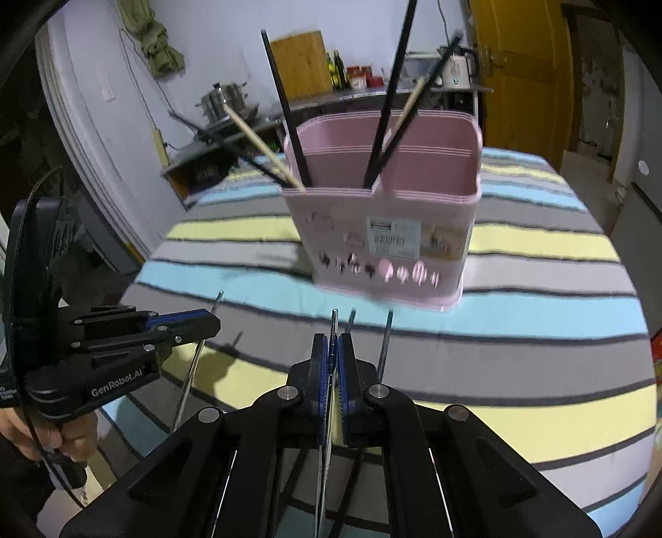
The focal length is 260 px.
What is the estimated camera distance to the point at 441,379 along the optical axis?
166mm

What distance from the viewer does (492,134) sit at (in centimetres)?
110.8

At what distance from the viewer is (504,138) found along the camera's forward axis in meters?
1.114

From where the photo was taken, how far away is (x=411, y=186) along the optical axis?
17.9cm

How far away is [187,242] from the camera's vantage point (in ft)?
1.244

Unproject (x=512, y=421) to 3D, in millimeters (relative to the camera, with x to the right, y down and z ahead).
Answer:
(131, 104, 125)

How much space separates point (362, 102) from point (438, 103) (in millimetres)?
480

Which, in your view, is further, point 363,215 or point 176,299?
point 176,299

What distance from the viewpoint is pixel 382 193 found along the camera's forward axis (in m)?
0.147

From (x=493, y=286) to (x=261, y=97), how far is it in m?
1.660

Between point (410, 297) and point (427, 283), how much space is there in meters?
0.023

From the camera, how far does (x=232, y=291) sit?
278 mm

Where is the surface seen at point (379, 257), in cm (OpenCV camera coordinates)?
(3.8, -1.6, 19.4)

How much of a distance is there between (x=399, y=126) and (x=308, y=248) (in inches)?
5.39

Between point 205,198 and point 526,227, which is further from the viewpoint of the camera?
point 205,198

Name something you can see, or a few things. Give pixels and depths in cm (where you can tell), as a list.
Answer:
- pink chopstick basket (389, 231): 16.9 cm
- yellow door (526, 62)

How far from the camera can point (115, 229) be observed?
3.243 feet

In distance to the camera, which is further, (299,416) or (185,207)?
(185,207)
